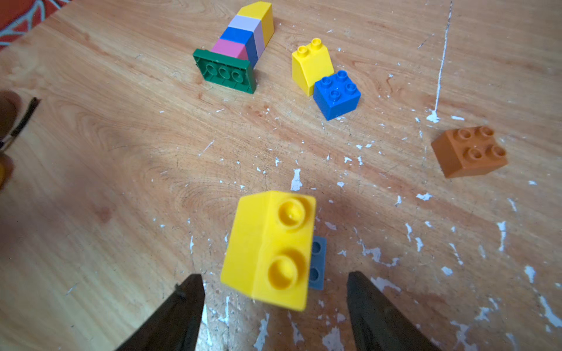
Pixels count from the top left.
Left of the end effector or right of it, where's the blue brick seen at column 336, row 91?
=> Right.
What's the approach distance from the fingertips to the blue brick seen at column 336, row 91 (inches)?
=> 5.0 inches.
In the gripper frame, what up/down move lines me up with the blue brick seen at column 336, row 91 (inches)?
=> Up: 2.7 inches.
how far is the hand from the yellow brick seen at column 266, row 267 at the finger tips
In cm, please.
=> 4.4 centimetres.
